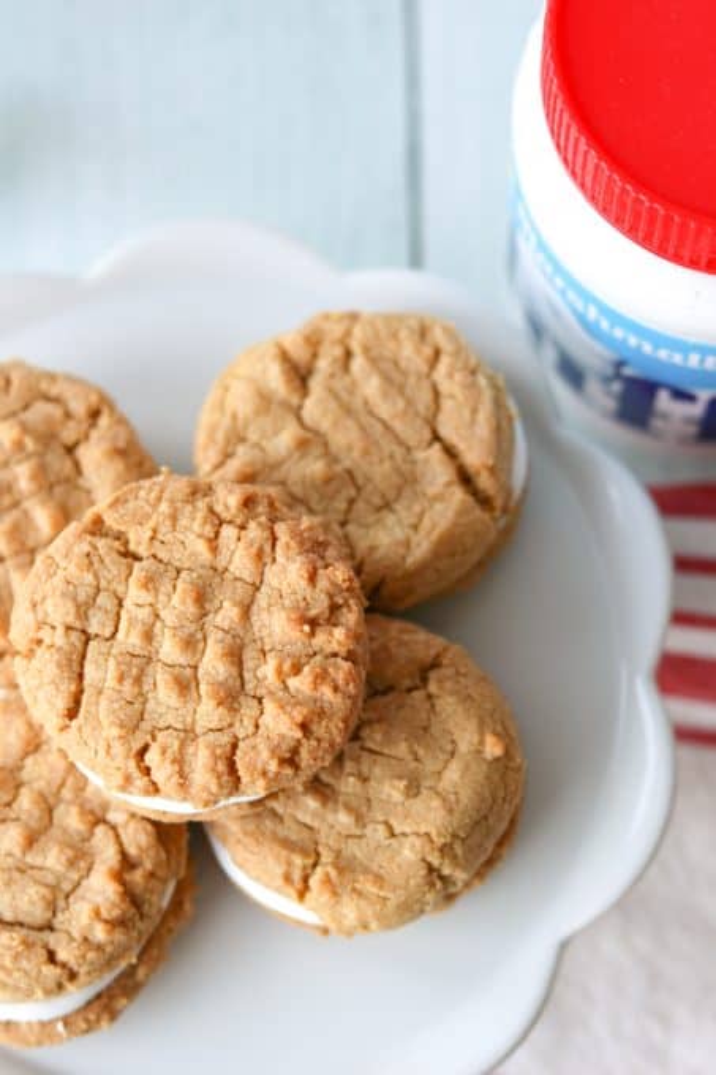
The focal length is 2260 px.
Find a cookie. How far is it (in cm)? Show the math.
Position in the image: (195, 644)
Opposite edges: (11, 634), (365, 653)
Size in pixels = sqrt((365 - 11)^2 + (653 - 634)^2) = 355 px
Actual size: about 6.3 cm
Distance = focal length * actual size / size in pixels = 2260 * 6.3 / 355 = 40.1 cm
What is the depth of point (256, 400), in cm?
44.2
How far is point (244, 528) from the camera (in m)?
0.410
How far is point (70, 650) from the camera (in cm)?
40.2
